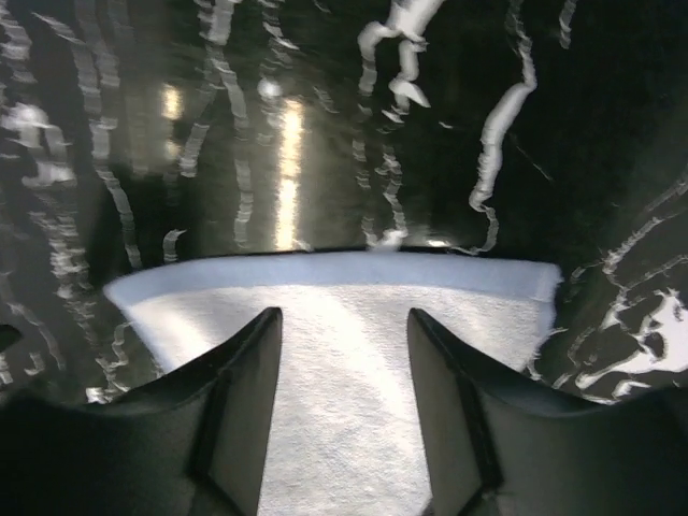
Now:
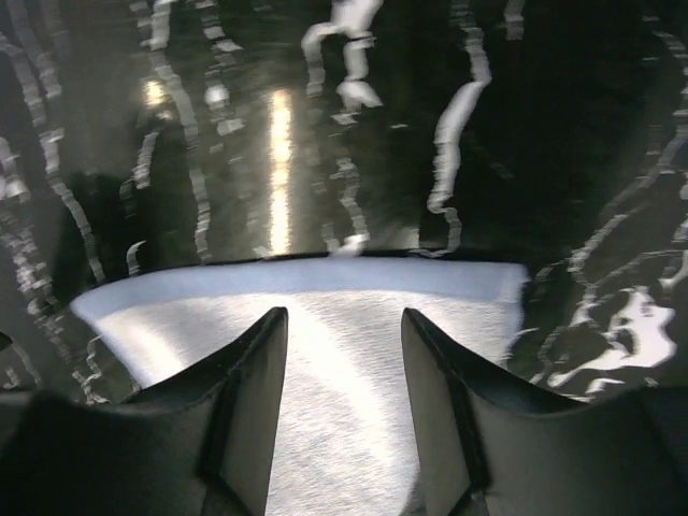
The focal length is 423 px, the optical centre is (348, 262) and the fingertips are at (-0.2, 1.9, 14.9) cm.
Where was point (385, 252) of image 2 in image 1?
[423, 248]
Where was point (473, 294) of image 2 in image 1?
[509, 292]
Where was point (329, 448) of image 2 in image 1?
[356, 441]
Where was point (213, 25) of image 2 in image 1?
[272, 25]
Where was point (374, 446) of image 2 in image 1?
[403, 440]
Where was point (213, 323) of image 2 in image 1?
[248, 312]
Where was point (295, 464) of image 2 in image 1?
[321, 456]
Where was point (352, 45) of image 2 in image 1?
[405, 49]
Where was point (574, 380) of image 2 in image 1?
[601, 381]
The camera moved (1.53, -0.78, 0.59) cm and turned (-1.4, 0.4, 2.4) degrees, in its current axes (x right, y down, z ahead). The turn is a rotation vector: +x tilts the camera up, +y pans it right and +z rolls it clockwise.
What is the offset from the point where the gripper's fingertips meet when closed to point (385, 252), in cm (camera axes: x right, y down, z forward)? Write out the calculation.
In image 1: (423, 248)
Lens distortion: small
With the camera's turn undone = (423, 248) rotated by (1.4, -0.4, -2.4) degrees = (419, 235)
Disparity in x = 419 - 385 = 34 px
Pixels from centre = 419 - 348 = 71 px
Depth = (focal length × move right - pixels from centre × move ahead) / disparity = (423 × 1.53 - 71 × 0.59) / 34 = (647.19 - 41.89) / 34 = 605.3 / 34 = 17.8 cm
Right of the camera = (x - centre x) × depth / focal length = (385 - 348) × 17.8 / 423 = 1.6 cm
Down from the camera = (y - centre y) × depth / focal length = (252 - 262) × 17.8 / 423 = -0.4 cm
From the fingertips = (right, down, depth) - fingertips = (1.6, -0.4, 17.8) - (-0.2, 1.9, 14.9) = (1.8, -2.3, 2.9) cm
Would closing now pinch that exact spot? no
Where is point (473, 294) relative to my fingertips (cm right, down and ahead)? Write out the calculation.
In image 1: (509, 292)
Lens distortion: small
With the camera's turn undone = (509, 292) rotated by (1.4, -0.4, -2.4) degrees = (506, 275)
Disparity in x = 506 - 473 = 33 px
Pixels from centre = 506 - 348 = 158 px
Depth = (focal length × move right - pixels from centre × move ahead) / disparity = (423 × 1.53 - 158 × 0.59) / 33 = (647.19 - 93.22) / 33 = 553.97 / 33 = 16.8 cm
Right of the camera = (x - centre x) × depth / focal length = (473 - 348) × 16.8 / 423 = 5.0 cm
Down from the camera = (y - centre y) × depth / focal length = (294 - 262) × 16.8 / 423 = 1.3 cm
From the fingertips = (right, down, depth) - fingertips = (5.0, 1.3, 16.8) - (-0.2, 1.9, 14.9) = (5.2, -0.6, 1.9) cm
Would closing now pinch that exact spot? no
